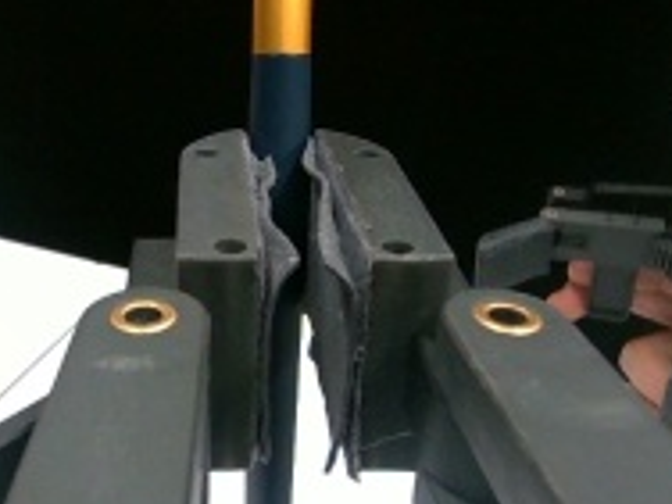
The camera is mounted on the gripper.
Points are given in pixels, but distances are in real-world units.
From the point at (430, 434), how far is the point at (94, 445)? No need to be exact. approximately 4 cm
What's the depth of the point at (287, 405) in this frame? No need to be exact. approximately 11 cm
From where this photo was taken, how far away is the point at (66, 8)? No need to be exact. approximately 114 cm
